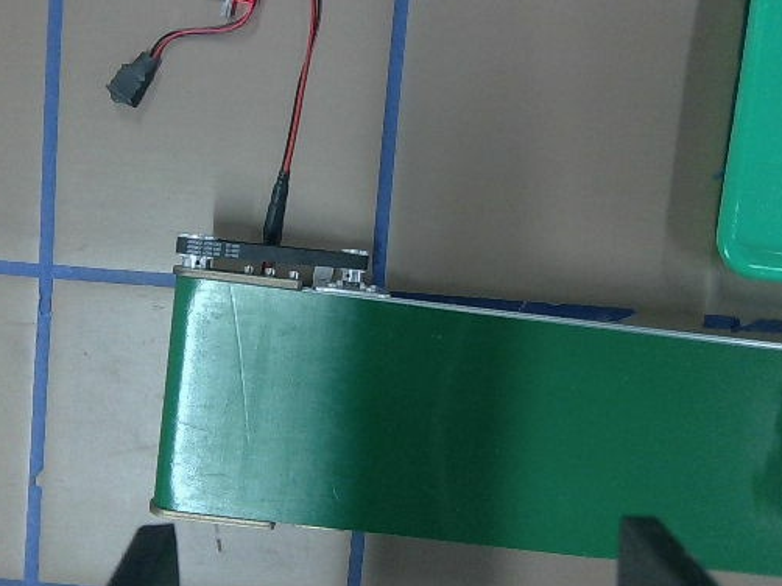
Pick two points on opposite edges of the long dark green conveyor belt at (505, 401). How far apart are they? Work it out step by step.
Physical span ≈ 14.6 cm
Endpoints: (490, 544), (515, 316)
Apparent span = √((515 - 490)² + (544 - 316)²) = 229 px
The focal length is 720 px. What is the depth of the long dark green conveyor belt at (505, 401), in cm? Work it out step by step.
Depth = focal length × physical span / apparent span = 720 × 14.6 / 229 = 45.9 cm
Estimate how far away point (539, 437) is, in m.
0.46
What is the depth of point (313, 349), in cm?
45.1
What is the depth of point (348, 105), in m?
0.51
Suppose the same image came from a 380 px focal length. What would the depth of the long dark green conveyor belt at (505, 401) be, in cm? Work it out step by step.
Depth = focal length × physical span / apparent span = 380 × 14.6 / 229 = 24.2 cm
